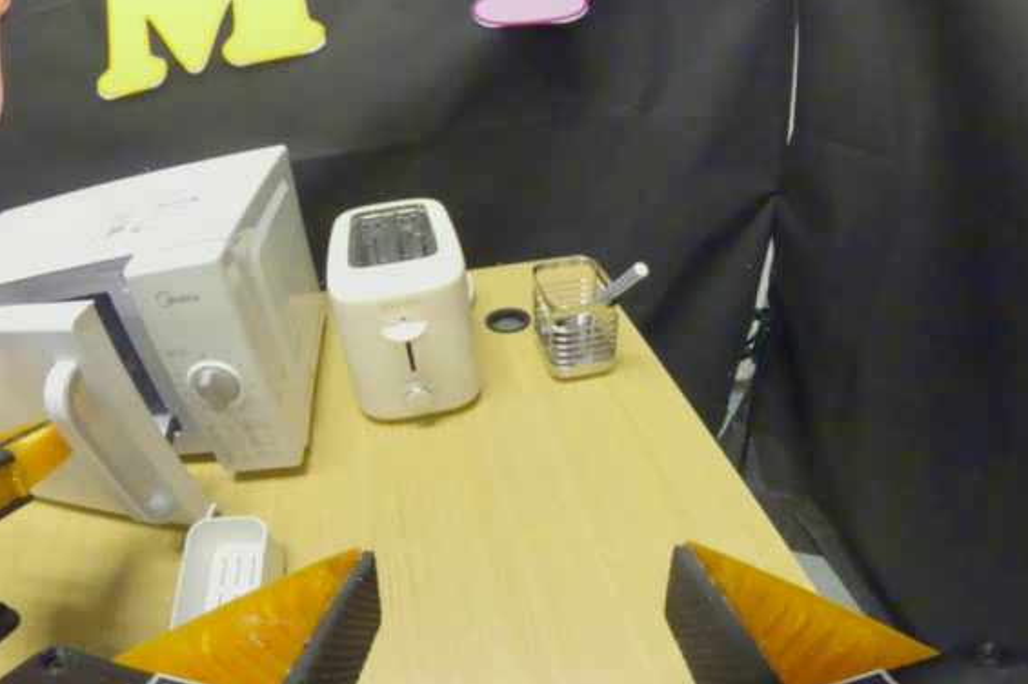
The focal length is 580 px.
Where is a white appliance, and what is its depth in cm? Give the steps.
Location: (392, 259)
Edges: (335, 321), (471, 296)
Span in pixels = sqrt((471 - 335)^2 + (321 - 296)^2) = 138 px
Real span ≈ 12.1 cm
Distance from the camera = focal length * real span / span in pixels = 580 * 12.1 / 138 = 50.9 cm
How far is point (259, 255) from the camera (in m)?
0.449
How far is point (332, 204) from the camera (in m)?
0.823
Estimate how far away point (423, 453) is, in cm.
51.7
